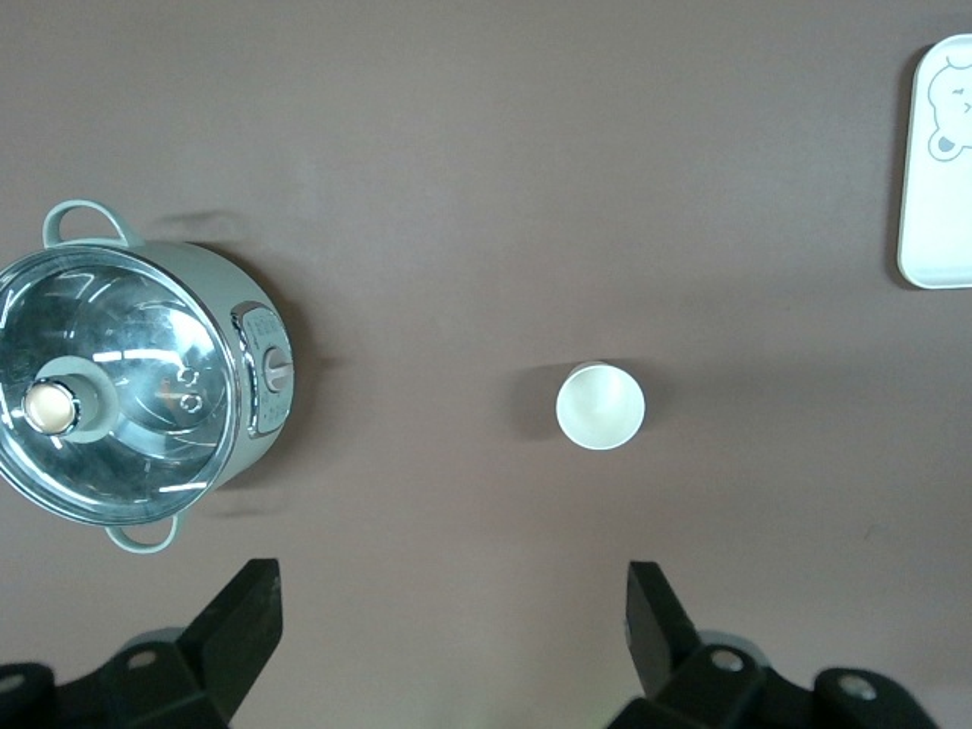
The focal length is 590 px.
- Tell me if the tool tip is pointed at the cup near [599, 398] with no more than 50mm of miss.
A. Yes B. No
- B
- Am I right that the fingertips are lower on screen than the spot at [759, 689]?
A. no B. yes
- A
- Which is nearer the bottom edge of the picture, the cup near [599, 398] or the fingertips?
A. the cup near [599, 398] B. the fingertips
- B
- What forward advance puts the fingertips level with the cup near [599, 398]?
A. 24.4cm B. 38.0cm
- B
